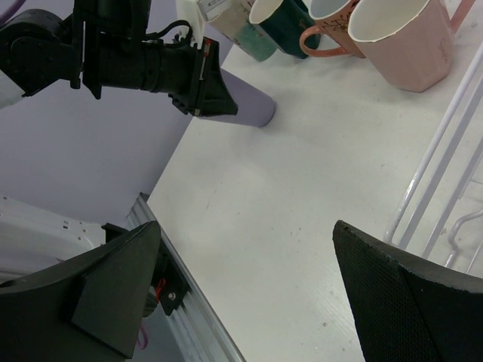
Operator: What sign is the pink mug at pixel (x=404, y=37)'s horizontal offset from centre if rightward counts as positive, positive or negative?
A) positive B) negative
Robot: A
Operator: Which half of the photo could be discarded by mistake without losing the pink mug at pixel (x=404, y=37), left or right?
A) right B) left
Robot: B
